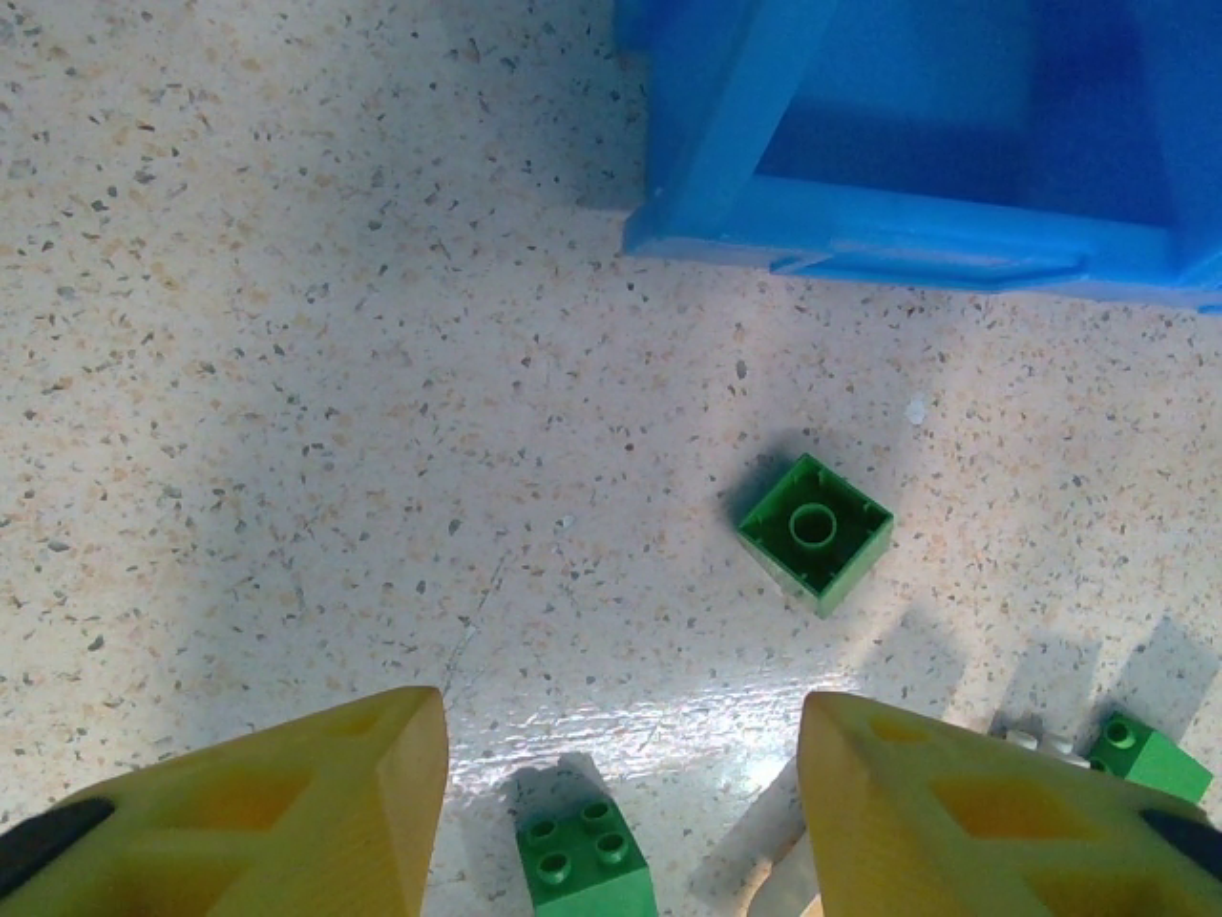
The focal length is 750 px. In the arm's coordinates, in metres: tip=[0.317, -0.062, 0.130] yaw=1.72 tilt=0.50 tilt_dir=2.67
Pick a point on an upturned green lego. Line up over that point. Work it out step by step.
Upturned green lego: pixel (820, 530)
Going straight down, the gripper lands at: (495, 550)
Gap right in the image ≈ 0.091 m
Gap up in the image ≈ 0.005 m
Image right, in the arm's axes = (cos(yaw), sin(yaw)) = (cos(1.72), sin(1.72)) = (-0.149, 0.989)
Image up, in the arm's axes = (-sin(yaw), cos(yaw)) = (-0.989, -0.149)
Move = gap right × image right + gap up × image up = 0.091 × (-0.149, 0.989) + 0.005 × (-0.989, -0.149) = (-0.019, 0.089) m
New position = tip + move = (0.317, -0.062) + (-0.019, 0.089) = (0.298, 0.027) m
Distance to move = √((-0.019)² + 0.089²) = 0.091 m
Lined up before the move (within 0.02 m)? 0.091 ≥ 0.02, so no
